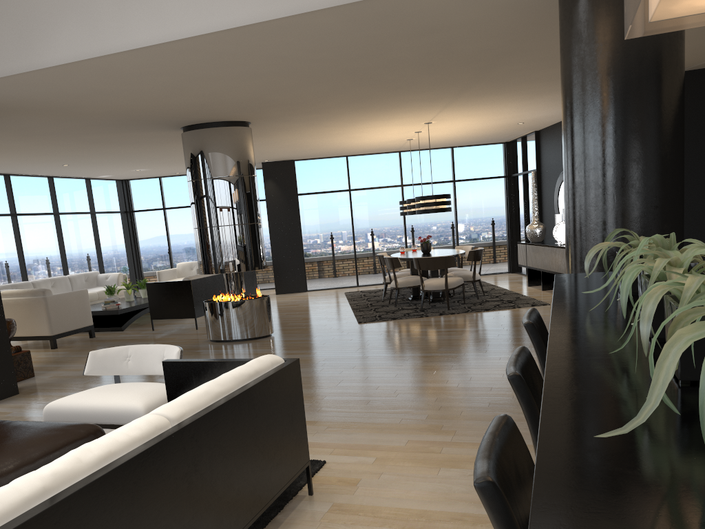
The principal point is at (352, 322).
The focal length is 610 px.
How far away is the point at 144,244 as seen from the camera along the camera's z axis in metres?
13.8

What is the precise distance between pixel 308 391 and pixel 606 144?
2989 mm

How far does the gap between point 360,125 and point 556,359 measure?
7872mm

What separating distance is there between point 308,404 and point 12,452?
2328 millimetres

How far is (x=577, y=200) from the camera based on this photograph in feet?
12.6

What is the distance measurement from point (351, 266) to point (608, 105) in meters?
9.45

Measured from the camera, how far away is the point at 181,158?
10700mm

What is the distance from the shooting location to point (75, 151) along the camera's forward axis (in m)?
8.76

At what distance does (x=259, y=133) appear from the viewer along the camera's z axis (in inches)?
338

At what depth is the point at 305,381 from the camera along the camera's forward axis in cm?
557

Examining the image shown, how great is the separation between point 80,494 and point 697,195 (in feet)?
24.0

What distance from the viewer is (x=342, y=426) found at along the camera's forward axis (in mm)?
4290

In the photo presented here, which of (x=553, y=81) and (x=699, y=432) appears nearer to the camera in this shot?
(x=699, y=432)

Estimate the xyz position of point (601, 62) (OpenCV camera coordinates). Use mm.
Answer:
(1479, -1547, 3612)

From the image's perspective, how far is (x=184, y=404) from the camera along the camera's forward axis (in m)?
2.31

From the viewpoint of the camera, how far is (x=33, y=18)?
450cm

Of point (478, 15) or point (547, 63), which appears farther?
point (547, 63)

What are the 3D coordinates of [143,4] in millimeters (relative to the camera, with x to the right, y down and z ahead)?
(-1441, -2194, 4191)

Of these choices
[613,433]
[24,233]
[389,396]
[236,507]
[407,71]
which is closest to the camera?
[613,433]

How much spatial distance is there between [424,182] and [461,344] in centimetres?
697

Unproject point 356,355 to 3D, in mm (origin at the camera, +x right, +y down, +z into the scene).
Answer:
(40, 351, 6459)

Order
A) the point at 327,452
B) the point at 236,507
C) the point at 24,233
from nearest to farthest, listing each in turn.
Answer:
1. the point at 236,507
2. the point at 327,452
3. the point at 24,233

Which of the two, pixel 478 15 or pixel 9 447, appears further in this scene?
pixel 478 15
